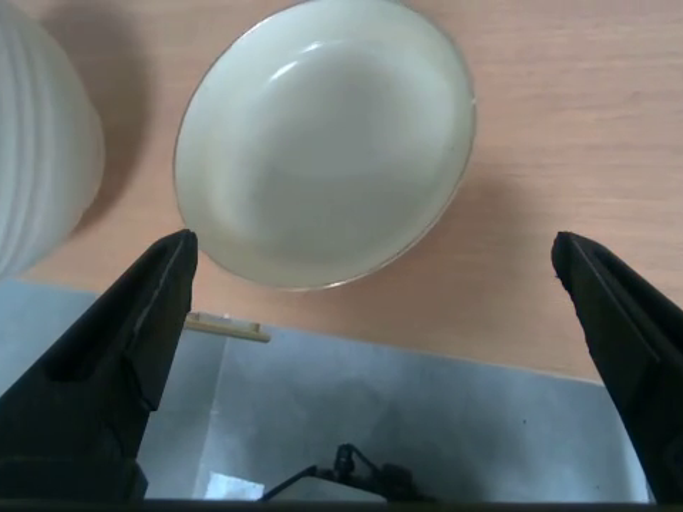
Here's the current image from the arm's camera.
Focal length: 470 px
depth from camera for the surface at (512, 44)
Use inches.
I'd estimate 9.7 in.
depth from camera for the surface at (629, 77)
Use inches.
I'd estimate 8.7 in.
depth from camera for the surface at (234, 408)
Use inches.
I'd estimate 43.1 in.
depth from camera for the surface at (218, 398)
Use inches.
I'd estimate 43.8 in.
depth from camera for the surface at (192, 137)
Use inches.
I'd estimate 10.3 in.
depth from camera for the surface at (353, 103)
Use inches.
I'd estimate 10.5 in.
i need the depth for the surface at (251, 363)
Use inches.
About 43.2 in from the camera.
